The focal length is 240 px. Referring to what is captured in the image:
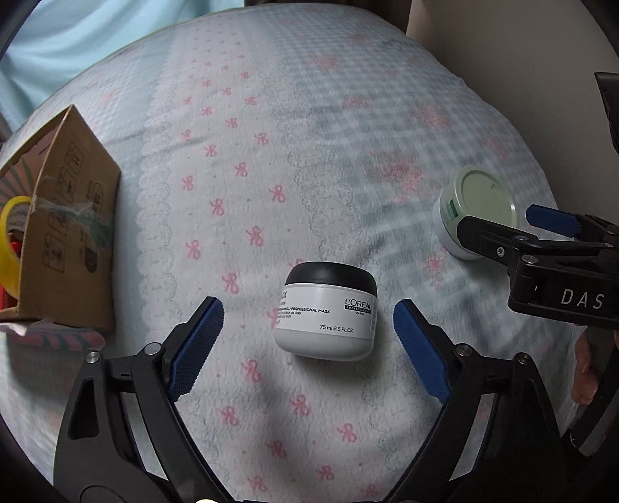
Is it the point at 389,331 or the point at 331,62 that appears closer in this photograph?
the point at 389,331

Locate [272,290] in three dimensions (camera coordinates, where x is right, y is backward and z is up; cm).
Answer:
(-2.5, -15.6, -3.6)

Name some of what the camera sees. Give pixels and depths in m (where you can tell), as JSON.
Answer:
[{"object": "yellow tape roll", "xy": [10, 240]}, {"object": "open cardboard box", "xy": [74, 248]}, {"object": "black lid", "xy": [331, 275], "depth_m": 0.117}]

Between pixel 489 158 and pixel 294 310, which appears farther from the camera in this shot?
pixel 489 158

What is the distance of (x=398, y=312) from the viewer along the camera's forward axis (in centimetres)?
11.1

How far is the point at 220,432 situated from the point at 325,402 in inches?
2.97

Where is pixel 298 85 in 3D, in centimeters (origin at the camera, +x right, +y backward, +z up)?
(-1.3, -23.2, 17.2)

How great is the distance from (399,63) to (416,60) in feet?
0.191

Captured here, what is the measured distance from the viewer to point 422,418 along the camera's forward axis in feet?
0.376

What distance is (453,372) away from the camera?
60mm

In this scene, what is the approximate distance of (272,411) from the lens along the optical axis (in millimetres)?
121

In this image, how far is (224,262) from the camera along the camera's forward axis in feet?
0.526

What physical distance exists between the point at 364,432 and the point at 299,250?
138 mm

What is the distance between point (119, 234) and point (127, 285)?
0.162 ft

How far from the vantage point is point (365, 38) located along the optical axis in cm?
30.0

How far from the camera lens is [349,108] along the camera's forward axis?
219 mm

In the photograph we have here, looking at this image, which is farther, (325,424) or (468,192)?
(468,192)

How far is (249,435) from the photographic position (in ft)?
0.368
